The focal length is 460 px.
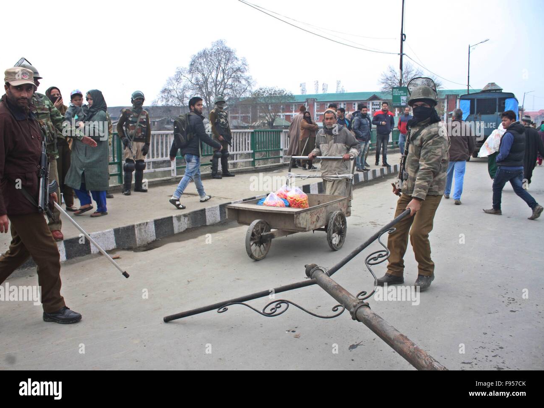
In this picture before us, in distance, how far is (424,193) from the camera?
14.2 ft

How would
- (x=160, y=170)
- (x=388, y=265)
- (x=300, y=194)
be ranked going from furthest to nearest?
(x=160, y=170)
(x=300, y=194)
(x=388, y=265)

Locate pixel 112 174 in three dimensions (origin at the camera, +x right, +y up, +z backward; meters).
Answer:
(-3.39, 0.62, -9.80)

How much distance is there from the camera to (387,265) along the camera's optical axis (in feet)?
17.1

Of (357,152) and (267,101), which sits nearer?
(357,152)

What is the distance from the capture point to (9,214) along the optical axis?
11.9ft

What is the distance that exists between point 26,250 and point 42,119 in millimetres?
2280

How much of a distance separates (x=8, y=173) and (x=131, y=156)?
18.6 ft

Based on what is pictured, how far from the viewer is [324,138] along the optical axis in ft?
23.5

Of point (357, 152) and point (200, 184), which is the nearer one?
point (357, 152)

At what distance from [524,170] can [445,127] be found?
6227 mm

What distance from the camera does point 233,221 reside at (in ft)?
27.0

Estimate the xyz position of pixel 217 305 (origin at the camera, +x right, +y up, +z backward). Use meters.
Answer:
(-0.41, -0.76, -3.44)

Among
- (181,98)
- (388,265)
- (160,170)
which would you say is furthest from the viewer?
(181,98)

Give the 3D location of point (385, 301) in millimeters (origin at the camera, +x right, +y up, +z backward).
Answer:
(1044, -896, -4237)

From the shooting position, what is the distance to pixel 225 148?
12118mm

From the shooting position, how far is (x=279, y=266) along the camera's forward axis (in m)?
5.33

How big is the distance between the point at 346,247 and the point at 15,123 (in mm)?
4142

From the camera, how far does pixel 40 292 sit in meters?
4.11

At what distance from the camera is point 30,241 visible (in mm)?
3674

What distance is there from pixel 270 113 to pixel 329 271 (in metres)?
60.9

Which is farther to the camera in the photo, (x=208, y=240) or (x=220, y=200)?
(x=220, y=200)

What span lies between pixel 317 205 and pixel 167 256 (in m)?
2.05
